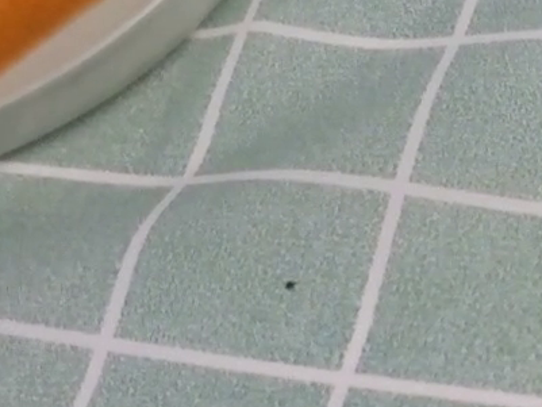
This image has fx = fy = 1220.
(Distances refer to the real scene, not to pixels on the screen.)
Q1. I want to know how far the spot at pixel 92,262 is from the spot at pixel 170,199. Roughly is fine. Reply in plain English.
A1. They're about 20 mm apart.

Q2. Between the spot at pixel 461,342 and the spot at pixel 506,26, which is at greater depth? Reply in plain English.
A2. The more distant is the spot at pixel 506,26.

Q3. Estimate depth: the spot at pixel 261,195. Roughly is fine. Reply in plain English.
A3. I'd say 249 mm.

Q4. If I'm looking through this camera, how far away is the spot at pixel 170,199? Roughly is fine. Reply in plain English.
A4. I'd estimate 259 mm.

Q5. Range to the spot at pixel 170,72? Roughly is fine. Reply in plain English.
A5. I'd say 281 mm.

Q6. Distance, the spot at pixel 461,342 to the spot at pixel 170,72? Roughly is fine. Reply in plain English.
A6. Estimated: 100 mm.

